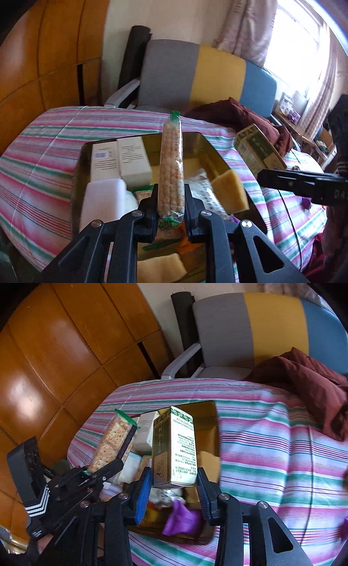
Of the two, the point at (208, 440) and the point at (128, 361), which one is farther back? the point at (128, 361)
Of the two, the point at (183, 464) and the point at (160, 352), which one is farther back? the point at (160, 352)
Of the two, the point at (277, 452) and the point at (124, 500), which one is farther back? the point at (277, 452)
